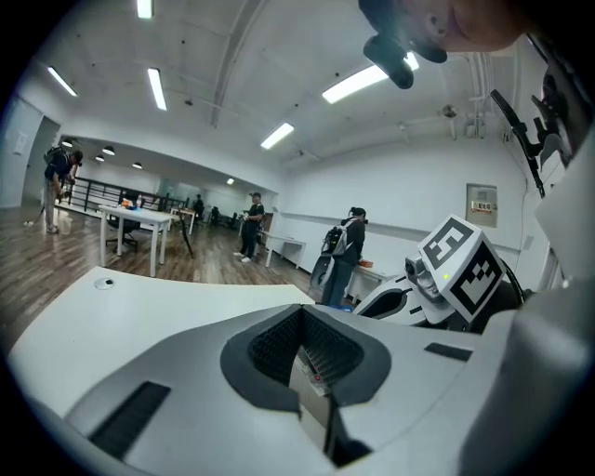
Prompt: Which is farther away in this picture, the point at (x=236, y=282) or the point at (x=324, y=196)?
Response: point at (x=324, y=196)

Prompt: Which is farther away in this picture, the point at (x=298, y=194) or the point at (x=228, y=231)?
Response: point at (x=228, y=231)

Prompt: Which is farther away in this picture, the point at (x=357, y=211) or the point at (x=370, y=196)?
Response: point at (x=370, y=196)

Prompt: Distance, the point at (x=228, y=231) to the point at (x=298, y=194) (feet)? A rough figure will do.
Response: 12

